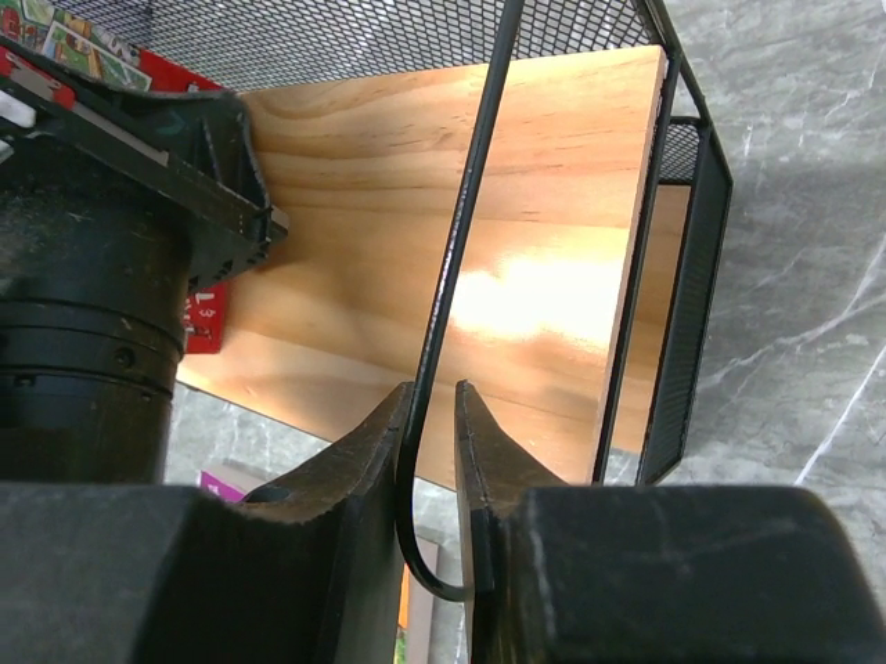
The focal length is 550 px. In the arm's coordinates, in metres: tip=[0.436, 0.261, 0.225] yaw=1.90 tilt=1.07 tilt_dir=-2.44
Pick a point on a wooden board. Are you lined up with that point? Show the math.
Wooden board: at (362, 155)
Where the gripper would land, going straight down: (504, 391)
Error right in the picture ~ -0.062 m
Error up in the picture ~ 0.094 m
Picture right, in the arm's axes = (cos(yaw), sin(yaw)) = (cos(1.90), sin(1.90)) = (-0.323, 0.946)
Picture up, in the arm's axes = (-sin(yaw), cos(yaw)) = (-0.946, -0.323)
Move = error right * picture right + error up * picture up = -0.062 * (-0.323, 0.946) + 0.094 * (-0.946, -0.323) = (-0.069, -0.089) m
New position = tip + move = (0.436, 0.261) + (-0.069, -0.089) = (0.367, 0.172) m
Distance to move = sqrt((-0.069)**2 + (-0.089)**2) = 0.113 m
Lined up (within 0.02 m)? 0.113 >= 0.02, so no
